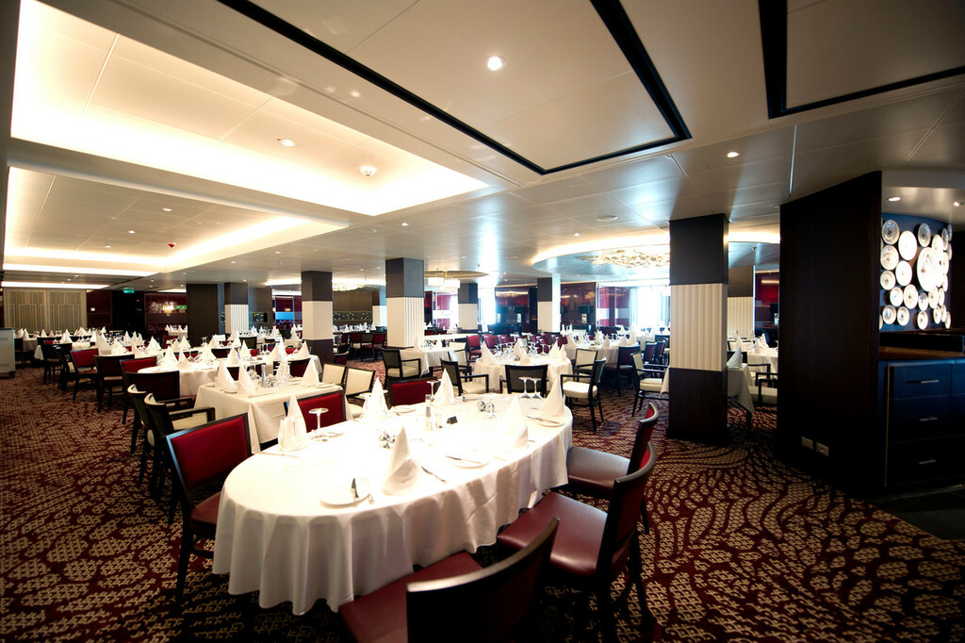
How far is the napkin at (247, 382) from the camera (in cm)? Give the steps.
Edge pixels: (243, 365), (243, 394)
True size: about 26.0 cm
Apparent size = 394 - 365 = 29 px
Focal length: about 370 px
Depth = focal length * true size / apparent size = 370 * 26.0 / 29 = 331.7 cm
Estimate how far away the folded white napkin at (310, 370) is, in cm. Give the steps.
Edge pixels: (311, 355), (310, 385)
True size: about 30.2 cm
Apparent size = sqrt((311 - 310)^2 + (385 - 355)^2) = 30 px
Depth = focal length * true size / apparent size = 370 * 30.2 / 30 = 372.5 cm
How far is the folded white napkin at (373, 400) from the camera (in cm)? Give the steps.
Edge pixels: (378, 377), (373, 422)
True size: about 29.3 cm
Apparent size = sqrt((378 - 373)^2 + (422 - 377)^2) = 45 px
Depth = focal length * true size / apparent size = 370 * 29.3 / 45 = 240.9 cm
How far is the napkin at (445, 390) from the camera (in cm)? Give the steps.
Edge pixels: (444, 370), (444, 406)
True size: about 26.4 cm
Apparent size = 406 - 370 = 36 px
Depth = focal length * true size / apparent size = 370 * 26.4 / 36 = 271.3 cm
